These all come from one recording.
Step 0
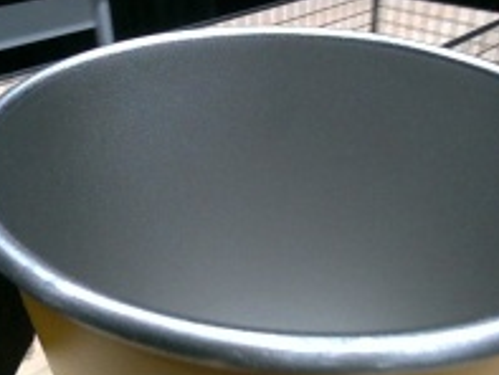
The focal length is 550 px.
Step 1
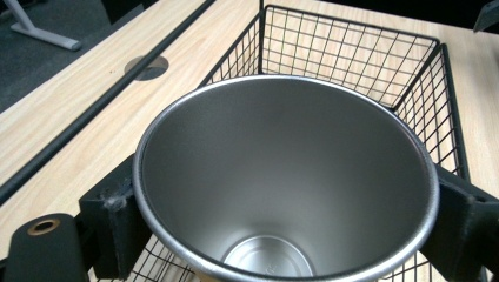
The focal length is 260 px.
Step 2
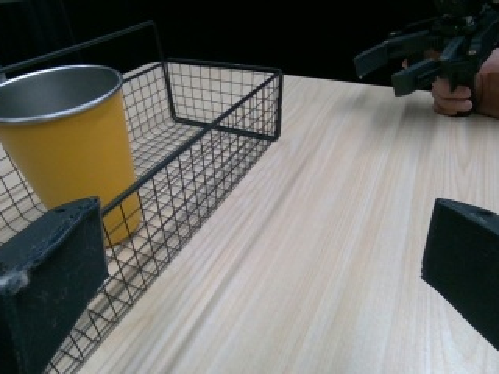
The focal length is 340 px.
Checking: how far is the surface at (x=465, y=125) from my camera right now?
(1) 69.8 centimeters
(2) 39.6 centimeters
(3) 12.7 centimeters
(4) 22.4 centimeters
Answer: (2)
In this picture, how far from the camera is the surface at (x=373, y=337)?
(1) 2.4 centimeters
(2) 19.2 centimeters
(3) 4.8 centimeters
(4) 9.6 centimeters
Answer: (2)
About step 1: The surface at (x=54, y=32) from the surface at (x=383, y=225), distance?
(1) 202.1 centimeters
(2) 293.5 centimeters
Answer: (1)
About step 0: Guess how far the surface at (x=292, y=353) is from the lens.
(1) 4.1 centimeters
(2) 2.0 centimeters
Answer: (1)
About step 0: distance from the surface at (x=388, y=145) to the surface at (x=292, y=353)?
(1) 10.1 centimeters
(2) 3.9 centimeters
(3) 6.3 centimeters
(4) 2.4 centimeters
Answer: (3)
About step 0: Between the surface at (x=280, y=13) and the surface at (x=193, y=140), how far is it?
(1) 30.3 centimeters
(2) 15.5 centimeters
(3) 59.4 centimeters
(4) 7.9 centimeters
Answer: (3)
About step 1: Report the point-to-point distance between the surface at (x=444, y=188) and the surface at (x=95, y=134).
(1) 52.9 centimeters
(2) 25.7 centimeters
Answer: (2)
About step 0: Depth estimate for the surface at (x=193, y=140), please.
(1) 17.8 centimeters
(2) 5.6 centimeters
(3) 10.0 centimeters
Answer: (3)
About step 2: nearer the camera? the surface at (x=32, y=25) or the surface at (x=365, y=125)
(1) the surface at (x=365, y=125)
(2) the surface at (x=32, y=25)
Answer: (1)
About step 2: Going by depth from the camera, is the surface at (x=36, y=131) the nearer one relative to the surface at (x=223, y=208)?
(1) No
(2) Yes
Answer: (2)
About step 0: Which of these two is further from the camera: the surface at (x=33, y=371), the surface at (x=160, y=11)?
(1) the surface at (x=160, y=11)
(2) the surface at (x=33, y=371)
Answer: (1)
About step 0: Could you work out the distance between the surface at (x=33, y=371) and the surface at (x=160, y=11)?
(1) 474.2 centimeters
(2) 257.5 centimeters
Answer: (2)
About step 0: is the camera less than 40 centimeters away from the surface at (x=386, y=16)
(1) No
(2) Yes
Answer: (1)
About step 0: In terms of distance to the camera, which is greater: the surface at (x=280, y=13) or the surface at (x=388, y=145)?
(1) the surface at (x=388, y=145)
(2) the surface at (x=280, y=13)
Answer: (2)
